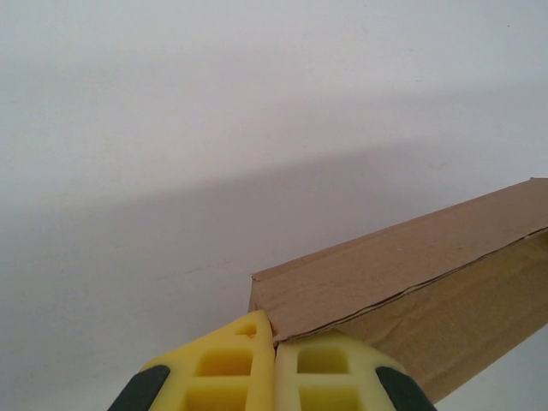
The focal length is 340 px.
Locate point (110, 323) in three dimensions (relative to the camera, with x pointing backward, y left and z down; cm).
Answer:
(-17.3, 8.4, 6.1)

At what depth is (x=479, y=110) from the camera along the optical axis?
11.44 inches

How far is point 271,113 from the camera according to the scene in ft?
0.777

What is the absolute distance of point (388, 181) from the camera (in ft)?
0.799

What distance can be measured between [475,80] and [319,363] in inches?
12.70

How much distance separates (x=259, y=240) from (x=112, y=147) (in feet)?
0.343

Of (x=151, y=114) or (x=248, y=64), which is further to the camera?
(x=248, y=64)

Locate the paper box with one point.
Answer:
[402, 275]

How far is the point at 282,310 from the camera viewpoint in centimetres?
8.2

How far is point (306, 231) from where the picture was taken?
0.216 m

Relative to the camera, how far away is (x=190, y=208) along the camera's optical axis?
0.663 feet

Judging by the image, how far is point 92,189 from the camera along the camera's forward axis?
19.1 centimetres

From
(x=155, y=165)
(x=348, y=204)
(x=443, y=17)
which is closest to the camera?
(x=155, y=165)

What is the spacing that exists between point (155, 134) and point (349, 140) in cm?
13.5

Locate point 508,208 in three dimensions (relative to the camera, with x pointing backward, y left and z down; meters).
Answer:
(-0.133, -0.095, 0.001)

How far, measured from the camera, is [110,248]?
0.603 ft

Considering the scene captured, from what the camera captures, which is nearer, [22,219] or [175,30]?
[22,219]

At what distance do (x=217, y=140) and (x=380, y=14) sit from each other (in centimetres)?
19.9
